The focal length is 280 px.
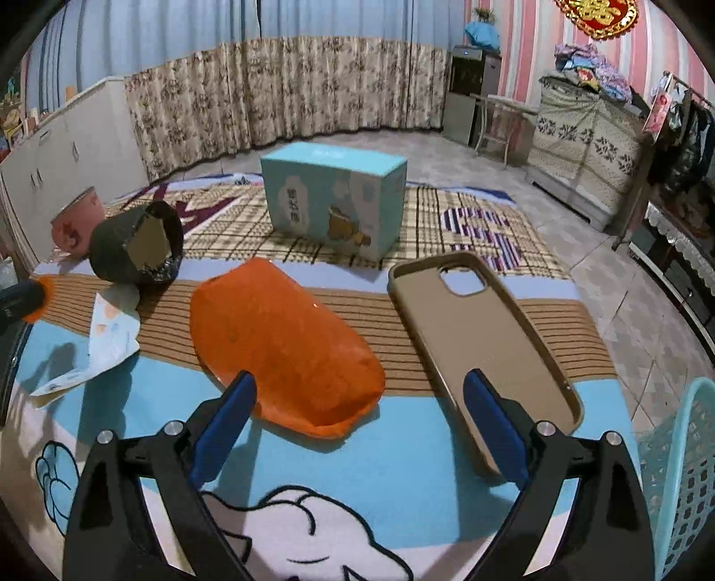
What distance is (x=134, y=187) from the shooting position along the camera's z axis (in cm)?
115.2

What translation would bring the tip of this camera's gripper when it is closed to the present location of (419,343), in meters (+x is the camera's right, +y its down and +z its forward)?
(0.032, -0.009, 0.019)

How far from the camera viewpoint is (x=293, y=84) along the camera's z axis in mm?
1670

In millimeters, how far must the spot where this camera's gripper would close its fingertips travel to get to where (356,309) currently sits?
50

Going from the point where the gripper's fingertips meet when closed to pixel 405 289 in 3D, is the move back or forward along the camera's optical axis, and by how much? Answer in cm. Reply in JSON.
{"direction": "forward", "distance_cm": 5.2}

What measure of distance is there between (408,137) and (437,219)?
7.865ft

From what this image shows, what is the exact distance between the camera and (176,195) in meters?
0.296

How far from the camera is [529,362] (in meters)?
0.138

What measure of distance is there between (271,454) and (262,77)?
7.458ft

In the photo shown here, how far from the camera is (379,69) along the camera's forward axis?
1830 millimetres

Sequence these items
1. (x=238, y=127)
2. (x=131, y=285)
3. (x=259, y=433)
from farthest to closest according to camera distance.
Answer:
1. (x=238, y=127)
2. (x=131, y=285)
3. (x=259, y=433)

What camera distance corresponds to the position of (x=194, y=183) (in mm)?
319

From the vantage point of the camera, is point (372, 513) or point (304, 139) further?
point (304, 139)

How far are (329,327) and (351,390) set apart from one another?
1.19 inches

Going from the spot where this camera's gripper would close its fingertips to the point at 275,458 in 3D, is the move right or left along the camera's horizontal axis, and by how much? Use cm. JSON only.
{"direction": "left", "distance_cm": 4.0}

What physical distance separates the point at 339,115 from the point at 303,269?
2.411 metres

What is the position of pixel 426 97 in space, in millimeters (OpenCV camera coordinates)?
(671, -1918, 2142)

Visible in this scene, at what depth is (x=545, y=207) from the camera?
4.560 ft

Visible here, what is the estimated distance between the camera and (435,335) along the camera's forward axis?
0.154m

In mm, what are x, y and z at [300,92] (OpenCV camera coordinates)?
(-469, -1614, 1744)

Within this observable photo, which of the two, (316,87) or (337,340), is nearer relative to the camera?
(337,340)

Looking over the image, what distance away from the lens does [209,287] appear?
0.141 m

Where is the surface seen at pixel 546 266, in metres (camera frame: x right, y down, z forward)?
(0.168, -0.024, 0.204)

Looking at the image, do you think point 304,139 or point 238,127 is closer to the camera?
point 238,127

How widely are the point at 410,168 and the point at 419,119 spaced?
3.911 feet

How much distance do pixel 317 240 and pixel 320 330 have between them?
112mm

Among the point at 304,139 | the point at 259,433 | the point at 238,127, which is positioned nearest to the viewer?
the point at 259,433
